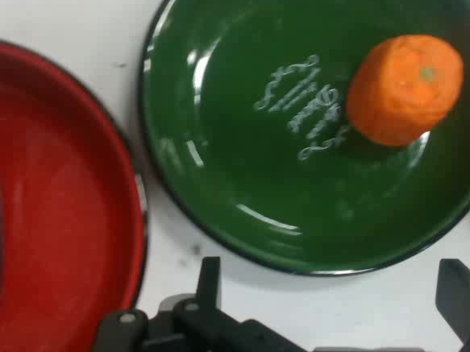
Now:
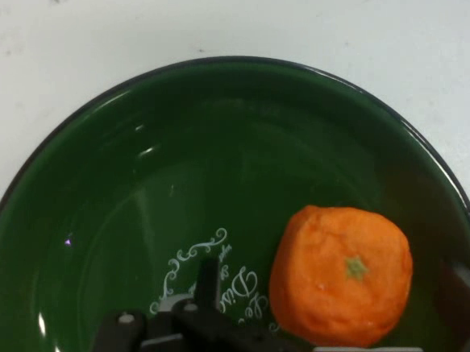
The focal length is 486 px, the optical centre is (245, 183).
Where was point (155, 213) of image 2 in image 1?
[264, 36]
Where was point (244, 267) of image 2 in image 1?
[328, 84]
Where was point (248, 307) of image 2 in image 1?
[327, 113]
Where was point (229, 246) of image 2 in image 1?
[318, 68]
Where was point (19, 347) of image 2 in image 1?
[167, 112]
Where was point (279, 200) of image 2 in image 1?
[358, 40]
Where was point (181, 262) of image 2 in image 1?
[281, 76]
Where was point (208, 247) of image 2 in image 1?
[303, 67]
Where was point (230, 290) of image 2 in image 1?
[314, 100]
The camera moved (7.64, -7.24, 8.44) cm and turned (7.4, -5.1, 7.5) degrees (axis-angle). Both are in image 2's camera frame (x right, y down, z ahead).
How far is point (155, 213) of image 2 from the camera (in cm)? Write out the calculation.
Same point in image 1: (264, 36)
Lens distortion: small
Without the rotation = (264, 36) rotated by (-7.4, 5.1, -7.5) degrees = (291, 98)
Parallax in x = 291 - 155 = 136 px
Pixels from centre = 291 - 245 = 46 px
Depth = (focal length · move right - pixels from centre · move ahead) / parallax = (486 · 7.64 - 46 · 8.44) / 136 = (3713.04 - 388.24) / 136 = 3324.8 / 136 = 24.4 cm
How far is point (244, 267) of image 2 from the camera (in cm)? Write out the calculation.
Same point in image 1: (328, 84)
Lens distortion: small
Without the rotation = (328, 84) rotated by (-7.4, 5.1, -7.5) degrees = (362, 134)
Parallax in y = 134 - 267 = -133 px
Pixels from centre = 134 - 183 = -49 px
Depth = (focal length · move down - pixels from centre · move ahead) / parallax = (486 · (-7.24) - (-49) · 8.44) / (-133) = (-3518.64 - (-413.56)) / (-133) = -3105.08 / (-133) = 23.3 cm
